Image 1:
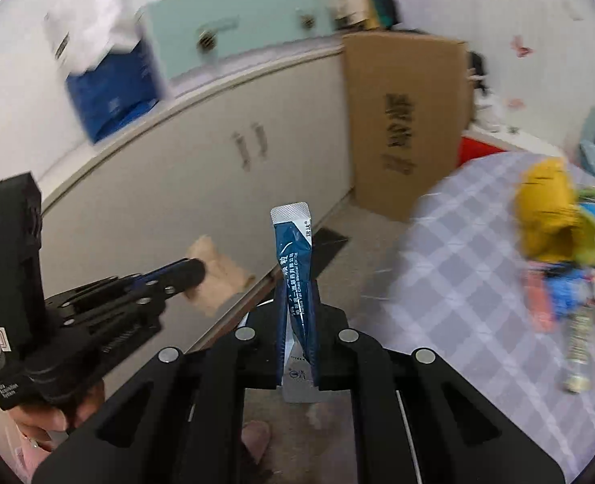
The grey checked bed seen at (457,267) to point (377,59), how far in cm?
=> 81 centimeters
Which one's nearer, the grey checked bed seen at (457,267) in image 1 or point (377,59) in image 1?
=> the grey checked bed seen at (457,267) in image 1
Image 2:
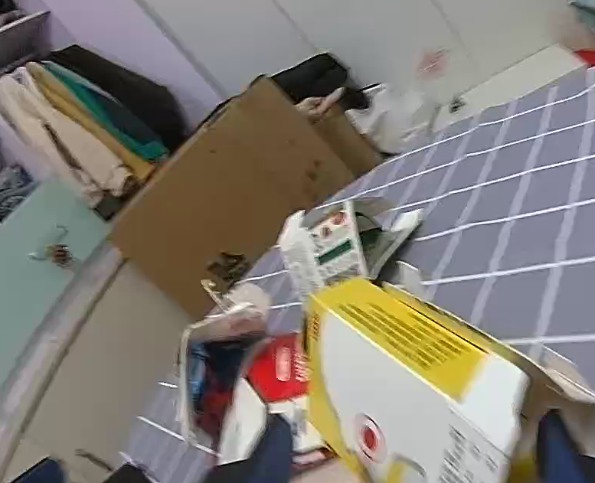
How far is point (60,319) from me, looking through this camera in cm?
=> 102 centimeters
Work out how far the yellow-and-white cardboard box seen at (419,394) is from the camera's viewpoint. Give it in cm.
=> 11 centimeters
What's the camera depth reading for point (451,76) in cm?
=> 137 centimeters
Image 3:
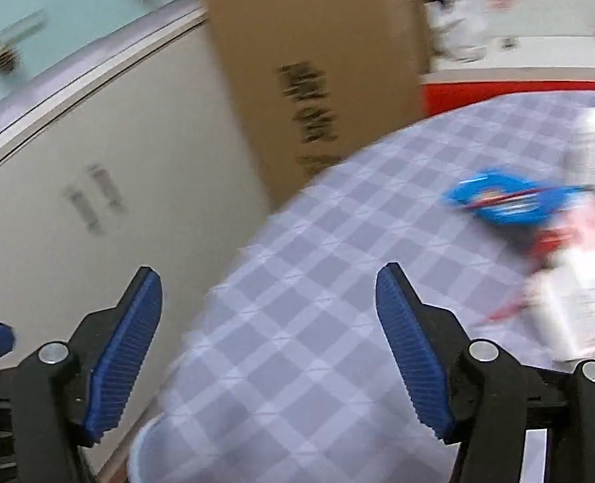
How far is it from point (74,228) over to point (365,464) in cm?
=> 70 centimeters
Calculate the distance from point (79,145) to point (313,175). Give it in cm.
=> 64 centimeters
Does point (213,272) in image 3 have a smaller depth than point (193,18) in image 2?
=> yes
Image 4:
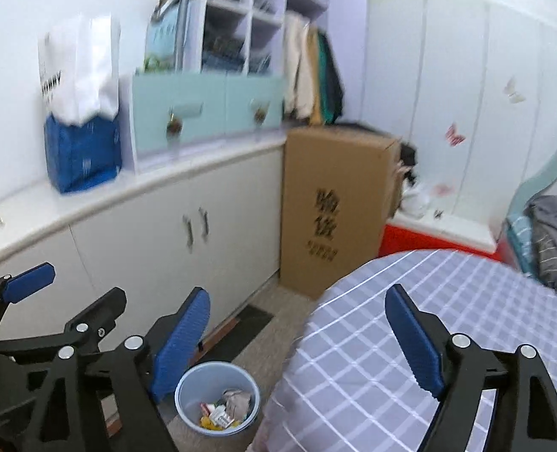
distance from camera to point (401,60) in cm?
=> 119 centimeters
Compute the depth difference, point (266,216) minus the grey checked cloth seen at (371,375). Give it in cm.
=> 90 centimeters
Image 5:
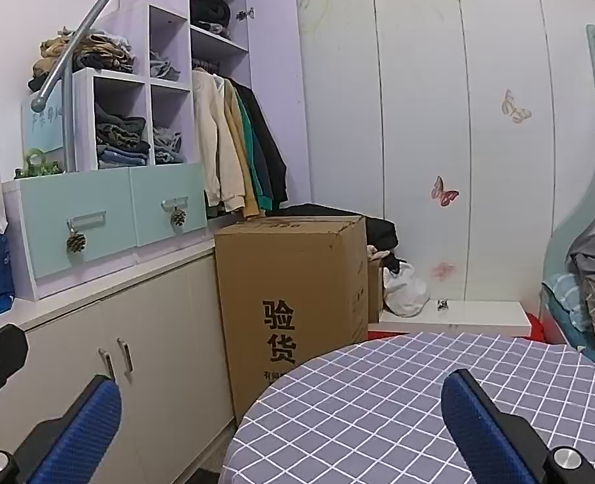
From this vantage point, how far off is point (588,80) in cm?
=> 135 centimeters
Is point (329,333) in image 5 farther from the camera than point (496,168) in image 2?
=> yes
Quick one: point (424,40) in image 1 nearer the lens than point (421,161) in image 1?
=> yes
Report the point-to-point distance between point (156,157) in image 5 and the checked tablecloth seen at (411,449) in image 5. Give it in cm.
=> 116 centimeters
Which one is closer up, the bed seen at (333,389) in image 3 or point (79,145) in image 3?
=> the bed seen at (333,389) in image 3
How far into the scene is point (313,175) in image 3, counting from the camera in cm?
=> 112 centimeters
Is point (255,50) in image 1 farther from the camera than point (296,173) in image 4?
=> no
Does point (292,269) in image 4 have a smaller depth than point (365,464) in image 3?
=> no
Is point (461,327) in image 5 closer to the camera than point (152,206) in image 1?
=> no
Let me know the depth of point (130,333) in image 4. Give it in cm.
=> 66 centimeters
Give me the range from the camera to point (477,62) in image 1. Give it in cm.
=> 72 centimeters
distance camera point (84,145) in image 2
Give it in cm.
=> 117 centimeters
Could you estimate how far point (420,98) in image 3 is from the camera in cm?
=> 106 centimeters
